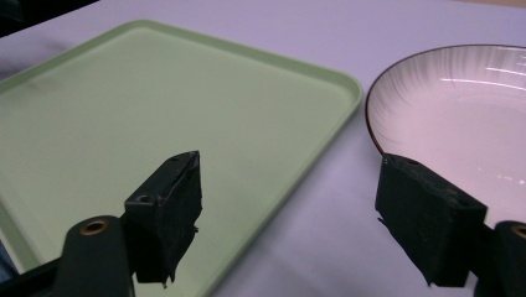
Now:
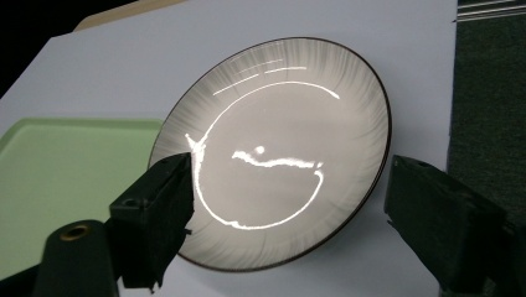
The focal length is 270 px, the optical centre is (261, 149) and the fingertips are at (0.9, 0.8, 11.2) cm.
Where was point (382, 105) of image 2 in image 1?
out of view
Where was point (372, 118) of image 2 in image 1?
out of view
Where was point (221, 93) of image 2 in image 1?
[435, 75]
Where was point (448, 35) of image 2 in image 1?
out of view
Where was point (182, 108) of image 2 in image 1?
[398, 71]
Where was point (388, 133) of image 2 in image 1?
out of view
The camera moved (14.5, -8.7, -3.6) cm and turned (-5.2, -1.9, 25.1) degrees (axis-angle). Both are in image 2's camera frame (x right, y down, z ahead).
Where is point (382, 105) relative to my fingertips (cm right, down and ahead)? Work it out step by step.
Same point in image 1: out of view, so can't triangulate
Estimated depth ≈ 15.7 cm
Right of the camera = (x − centre x) × depth ÷ focal length = (382 − 261) × 15.7 ÷ 270 = 7.0 cm
Down from the camera = (y − centre y) × depth ÷ focal length = (105 − 149) × 15.7 ÷ 270 = -2.6 cm
From the fingertips = (right, down, depth) − fingertips = (7.0, -2.6, 15.7) − (0.9, 0.8, 11.2) = (6.1, -3.4, 4.5) cm
Is that point where the fingertips would close? no
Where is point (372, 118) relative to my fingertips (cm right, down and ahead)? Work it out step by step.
Same point in image 1: out of view, so can't triangulate
Estimated depth ≈ 16.9 cm
Right of the camera = (x − centre x) × depth ÷ focal length = (372 − 261) × 16.9 ÷ 270 = 6.9 cm
Down from the camera = (y − centre y) × depth ÷ focal length = (118 − 149) × 16.9 ÷ 270 = -1.9 cm
From the fingertips = (right, down, depth) − fingertips = (6.9, -1.9, 16.9) − (0.9, 0.8, 11.2) = (6.0, -2.7, 5.7) cm
Is that point where the fingertips would close? no
